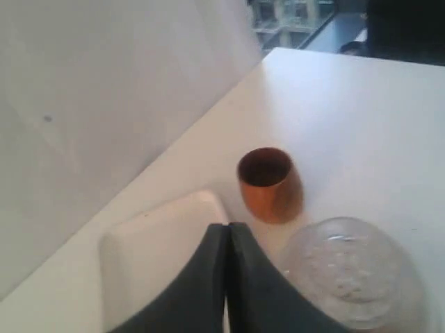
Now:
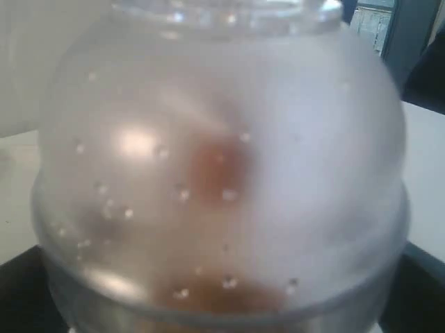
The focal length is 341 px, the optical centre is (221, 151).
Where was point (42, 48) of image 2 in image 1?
[92, 142]
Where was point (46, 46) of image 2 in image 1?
[94, 139]
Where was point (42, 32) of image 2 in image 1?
[88, 131]
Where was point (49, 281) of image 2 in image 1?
on the gripper
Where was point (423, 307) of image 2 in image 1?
on the gripper
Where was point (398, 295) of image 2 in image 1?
on the gripper
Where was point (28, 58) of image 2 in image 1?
[86, 155]
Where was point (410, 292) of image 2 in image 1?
on the gripper
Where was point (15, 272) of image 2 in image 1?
on the gripper
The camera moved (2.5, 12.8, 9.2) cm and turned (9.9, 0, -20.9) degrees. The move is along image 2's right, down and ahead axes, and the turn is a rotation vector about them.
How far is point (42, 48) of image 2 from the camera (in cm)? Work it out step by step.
Same point in image 1: (92, 142)
Lens distortion: small
Corrected for the turn = (92, 142) rotated by (-9.9, 0, 20.9) degrees = (93, 154)
Disparity in y = 154 - 48 = 106 px
Pixels from centre = 154 - 151 = 3 px
Depth = (focal length * move down - pixels from centre * move ahead) / disparity = (341 * 12.8 - 3 * 9.2) / 106 = (4364.8 - 27.6) / 106 = 4337.2 / 106 = 40.9 cm
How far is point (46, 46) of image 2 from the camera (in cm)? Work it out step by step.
Same point in image 1: (94, 139)
Lens distortion: small
Corrected for the turn = (94, 139) rotated by (-9.9, 0, 20.9) degrees = (96, 152)
Disparity in y = 152 - 46 = 106 px
Pixels from centre = 152 - 151 = 1 px
Depth = (focal length * move down - pixels from centre * move ahead) / disparity = (341 * 12.8 - 1 * 9.2) / 106 = (4364.8 - 9.2) / 106 = 4355.6 / 106 = 41.1 cm
